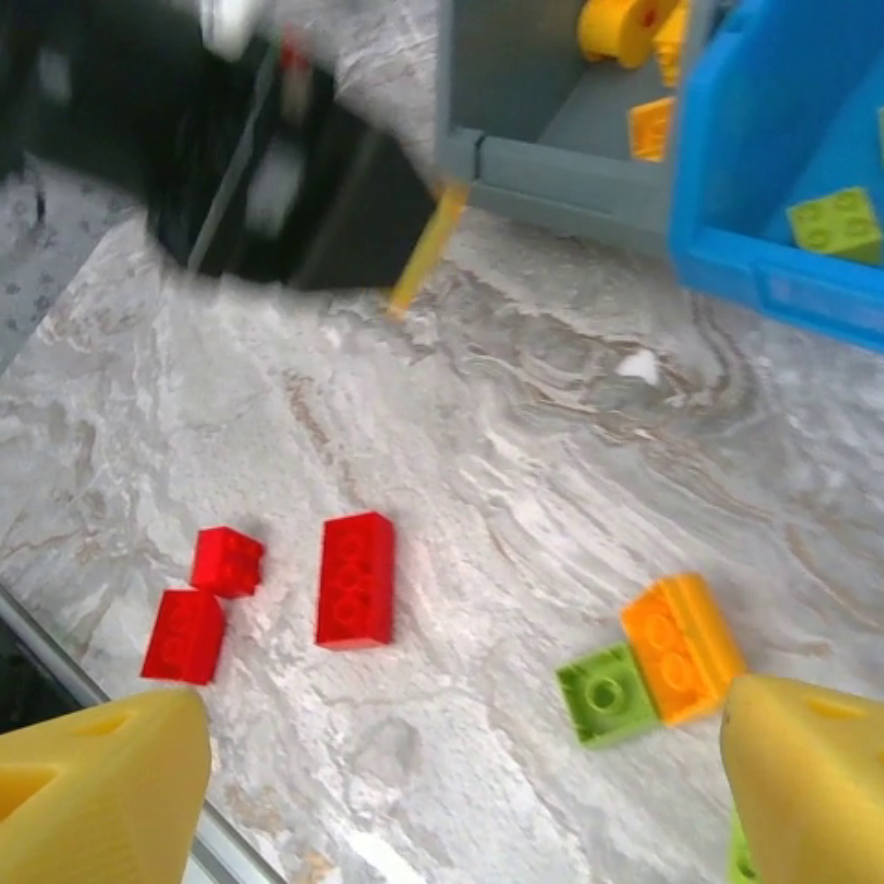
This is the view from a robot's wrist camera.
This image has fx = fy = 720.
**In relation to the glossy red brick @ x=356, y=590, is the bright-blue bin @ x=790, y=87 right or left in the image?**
right

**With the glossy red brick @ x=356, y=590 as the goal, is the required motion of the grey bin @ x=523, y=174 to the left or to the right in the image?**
left

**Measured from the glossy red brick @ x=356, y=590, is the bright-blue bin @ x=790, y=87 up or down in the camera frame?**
up

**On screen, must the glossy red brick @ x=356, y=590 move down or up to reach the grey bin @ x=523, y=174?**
up

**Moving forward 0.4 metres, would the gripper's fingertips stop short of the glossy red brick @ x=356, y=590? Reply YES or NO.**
NO

